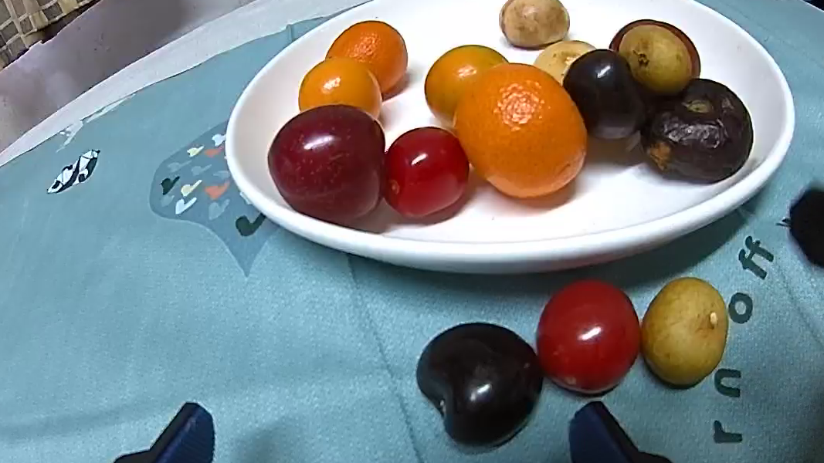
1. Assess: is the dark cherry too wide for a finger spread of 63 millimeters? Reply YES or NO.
NO
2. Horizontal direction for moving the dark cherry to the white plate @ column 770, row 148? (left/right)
Right
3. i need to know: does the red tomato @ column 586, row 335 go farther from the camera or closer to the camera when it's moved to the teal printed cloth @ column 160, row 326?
Farther
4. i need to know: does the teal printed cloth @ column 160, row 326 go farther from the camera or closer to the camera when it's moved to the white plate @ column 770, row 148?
Closer
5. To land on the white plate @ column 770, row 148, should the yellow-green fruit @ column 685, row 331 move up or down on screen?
Up
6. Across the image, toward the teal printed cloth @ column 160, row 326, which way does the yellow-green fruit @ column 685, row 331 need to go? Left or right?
Left
